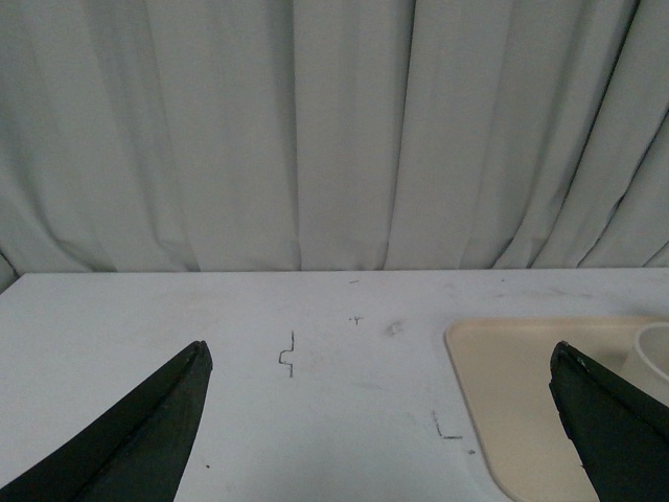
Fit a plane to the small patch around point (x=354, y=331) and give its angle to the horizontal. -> around 0 degrees
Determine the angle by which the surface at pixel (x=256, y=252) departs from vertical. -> around 12 degrees
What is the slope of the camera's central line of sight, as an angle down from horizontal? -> around 29 degrees
